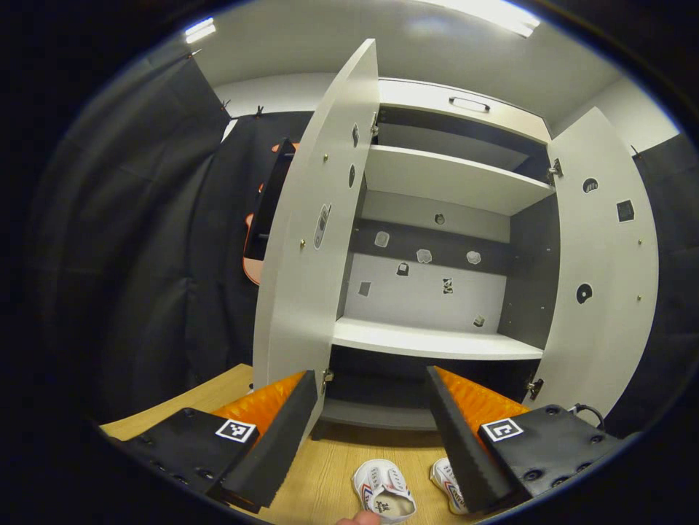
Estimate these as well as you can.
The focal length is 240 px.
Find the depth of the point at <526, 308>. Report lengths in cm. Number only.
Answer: 48.3
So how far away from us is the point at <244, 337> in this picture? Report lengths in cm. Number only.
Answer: 91.3
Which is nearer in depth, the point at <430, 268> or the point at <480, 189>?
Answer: point at <480, 189>
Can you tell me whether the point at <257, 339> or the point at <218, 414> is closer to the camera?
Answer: point at <218, 414>
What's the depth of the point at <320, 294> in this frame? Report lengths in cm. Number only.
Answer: 28.6
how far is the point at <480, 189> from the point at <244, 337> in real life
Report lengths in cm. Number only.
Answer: 109.1
